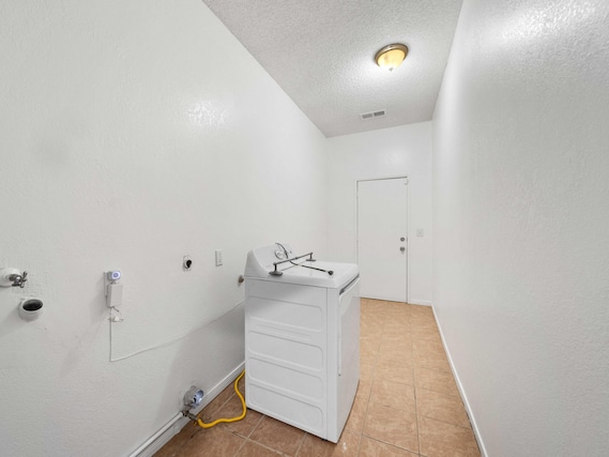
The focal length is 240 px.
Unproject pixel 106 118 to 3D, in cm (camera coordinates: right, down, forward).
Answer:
(-94, -52, 108)

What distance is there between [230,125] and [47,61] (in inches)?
42.7

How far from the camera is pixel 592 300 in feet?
1.90

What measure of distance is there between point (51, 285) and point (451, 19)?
115 inches

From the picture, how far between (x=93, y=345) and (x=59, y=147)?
0.87m

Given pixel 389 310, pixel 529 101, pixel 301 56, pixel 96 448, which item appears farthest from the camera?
pixel 389 310

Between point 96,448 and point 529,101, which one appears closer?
point 529,101

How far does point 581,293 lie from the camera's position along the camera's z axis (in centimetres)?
61

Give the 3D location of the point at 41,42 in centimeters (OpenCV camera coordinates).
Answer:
(-101, -71, 87)

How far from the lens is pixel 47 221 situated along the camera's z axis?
886 millimetres

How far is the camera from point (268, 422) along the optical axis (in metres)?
1.52

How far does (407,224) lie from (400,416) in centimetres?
272

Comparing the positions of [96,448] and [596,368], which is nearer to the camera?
[596,368]

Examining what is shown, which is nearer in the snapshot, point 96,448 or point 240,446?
point 96,448

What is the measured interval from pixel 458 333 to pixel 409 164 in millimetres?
2581

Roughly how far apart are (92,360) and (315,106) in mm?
3212

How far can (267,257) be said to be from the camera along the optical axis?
1630 mm

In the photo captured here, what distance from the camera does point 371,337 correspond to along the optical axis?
2674mm

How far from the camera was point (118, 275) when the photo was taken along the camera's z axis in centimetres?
109

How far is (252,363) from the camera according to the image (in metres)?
1.56

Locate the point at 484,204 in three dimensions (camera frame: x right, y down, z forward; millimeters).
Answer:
(945, -124, 1329)

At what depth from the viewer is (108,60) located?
42.6 inches

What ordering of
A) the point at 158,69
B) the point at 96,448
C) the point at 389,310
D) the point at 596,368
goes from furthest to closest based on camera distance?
1. the point at 389,310
2. the point at 158,69
3. the point at 96,448
4. the point at 596,368
